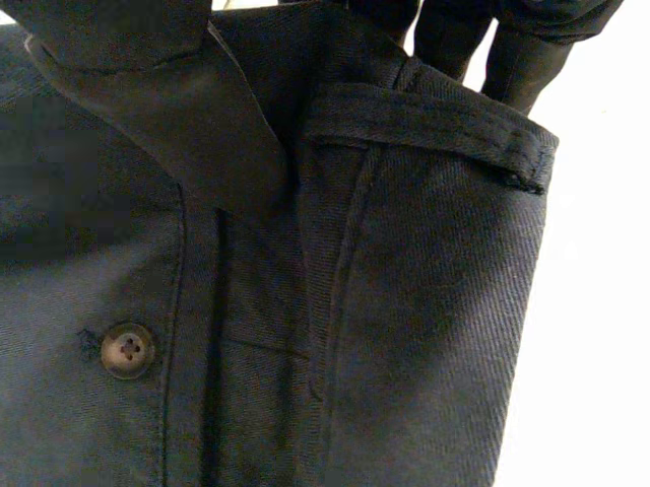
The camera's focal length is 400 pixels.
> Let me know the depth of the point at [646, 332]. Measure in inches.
22.4
